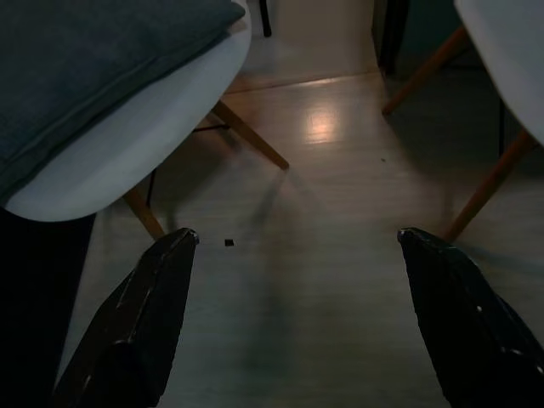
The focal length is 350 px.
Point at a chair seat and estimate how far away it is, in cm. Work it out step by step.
Pixel: (110, 159)
Endpoints: (39, 220), (250, 36)
Apparent span = √((250 − 39)² + (220 − 36)²) = 280 px
True span ≈ 37.5 cm
Distance from the camera = focal length × true span ÷ apparent span = 350 × 37.5 ÷ 280 = 46.9 cm
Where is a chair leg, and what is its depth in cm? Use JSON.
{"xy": [418, 81], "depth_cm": 72.8}
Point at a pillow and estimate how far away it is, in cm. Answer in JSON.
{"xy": [76, 57], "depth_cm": 39.7}
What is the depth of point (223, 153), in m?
0.947
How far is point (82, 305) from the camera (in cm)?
86.1
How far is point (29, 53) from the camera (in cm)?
39.5
